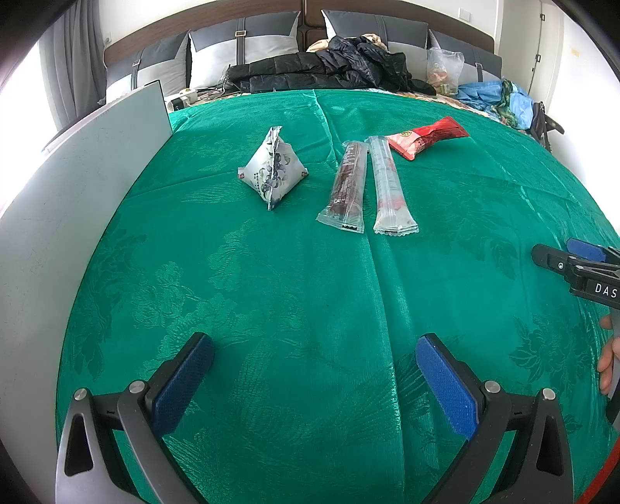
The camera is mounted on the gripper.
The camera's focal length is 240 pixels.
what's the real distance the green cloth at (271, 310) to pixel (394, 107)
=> The distance is about 41.6 centimeters.
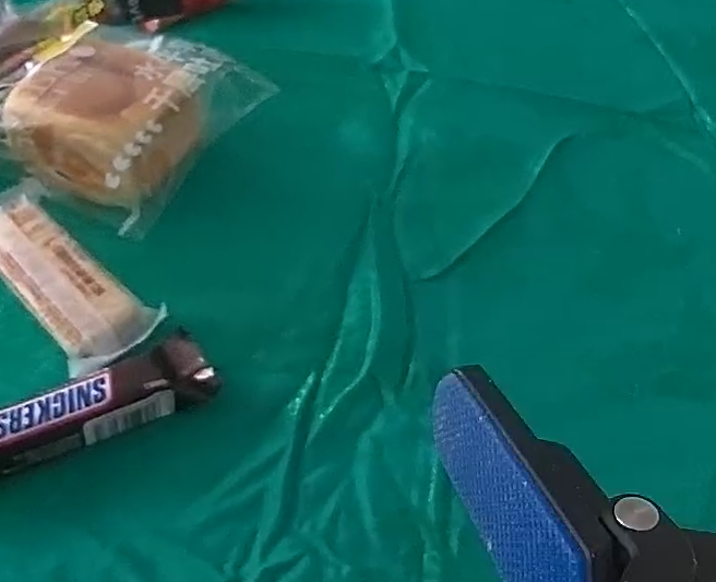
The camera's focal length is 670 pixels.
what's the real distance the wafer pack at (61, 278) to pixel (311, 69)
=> The distance is about 23.4 centimeters.
